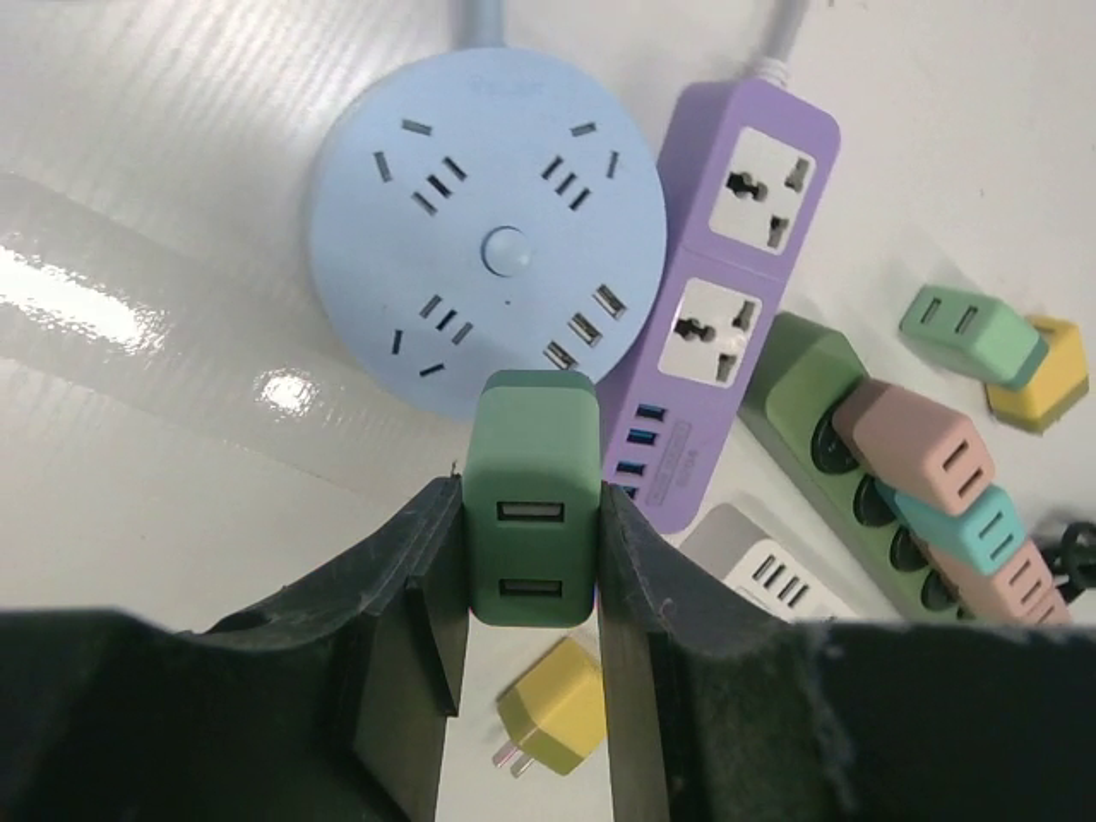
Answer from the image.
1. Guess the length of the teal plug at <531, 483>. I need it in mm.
Looks like 59 mm.
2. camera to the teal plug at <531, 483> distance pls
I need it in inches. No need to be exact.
Somewhere near 5 in.
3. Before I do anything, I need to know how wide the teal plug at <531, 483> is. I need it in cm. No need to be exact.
Probably around 3 cm.
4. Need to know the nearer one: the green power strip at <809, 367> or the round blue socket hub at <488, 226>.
The round blue socket hub, it seems.
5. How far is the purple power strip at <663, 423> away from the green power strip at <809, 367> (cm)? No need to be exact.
~7 cm
